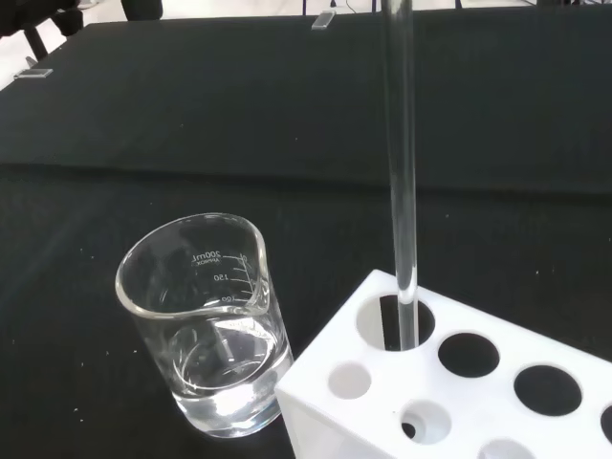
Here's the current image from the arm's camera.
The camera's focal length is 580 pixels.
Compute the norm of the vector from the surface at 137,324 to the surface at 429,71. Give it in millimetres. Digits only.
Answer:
413
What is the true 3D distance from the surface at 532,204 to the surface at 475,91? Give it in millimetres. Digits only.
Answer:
163
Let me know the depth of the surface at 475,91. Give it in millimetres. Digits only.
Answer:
523
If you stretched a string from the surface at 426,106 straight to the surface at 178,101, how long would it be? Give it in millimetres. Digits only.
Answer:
248
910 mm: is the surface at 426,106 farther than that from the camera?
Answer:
no
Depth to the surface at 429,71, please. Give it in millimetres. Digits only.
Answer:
564
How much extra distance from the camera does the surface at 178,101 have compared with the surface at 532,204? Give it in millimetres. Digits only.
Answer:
192
